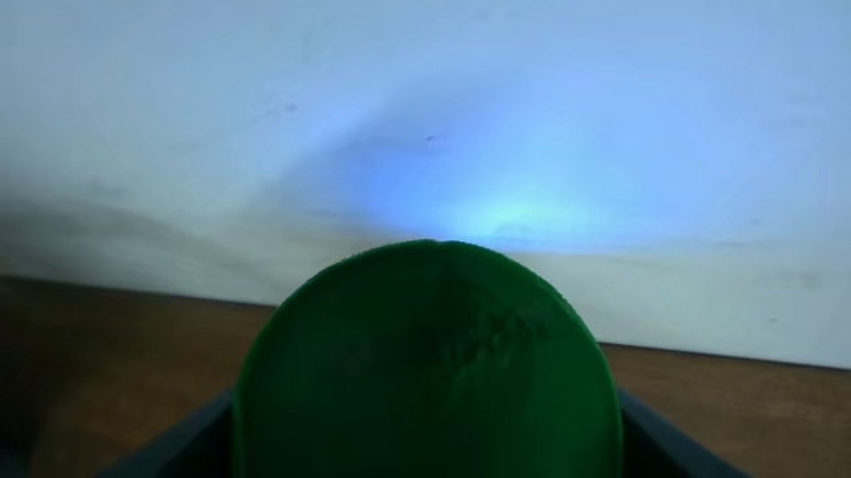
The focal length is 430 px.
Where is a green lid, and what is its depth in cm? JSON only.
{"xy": [427, 371], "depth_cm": 7.4}
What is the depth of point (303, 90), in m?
0.214
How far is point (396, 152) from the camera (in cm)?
23.1
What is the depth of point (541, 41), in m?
0.164
